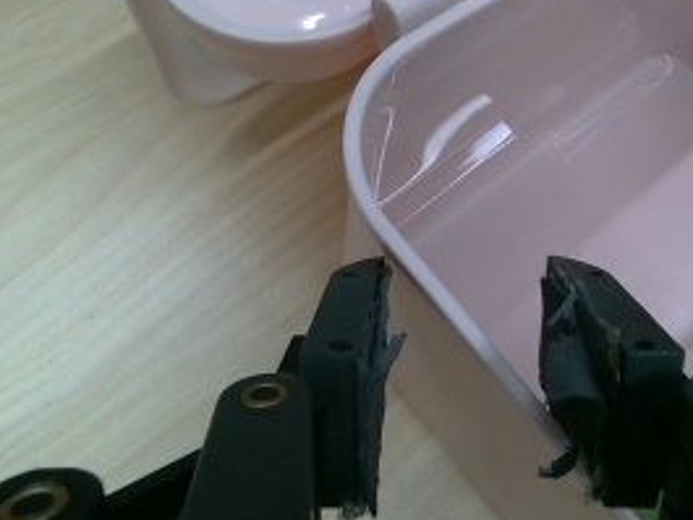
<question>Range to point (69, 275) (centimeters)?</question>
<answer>22</answer>
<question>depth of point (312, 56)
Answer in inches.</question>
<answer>4</answer>
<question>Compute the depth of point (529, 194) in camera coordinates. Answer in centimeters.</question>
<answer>23</answer>
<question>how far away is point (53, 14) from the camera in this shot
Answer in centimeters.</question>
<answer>25</answer>
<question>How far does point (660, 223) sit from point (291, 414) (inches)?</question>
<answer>9</answer>
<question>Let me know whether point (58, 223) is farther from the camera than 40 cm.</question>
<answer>No.</answer>
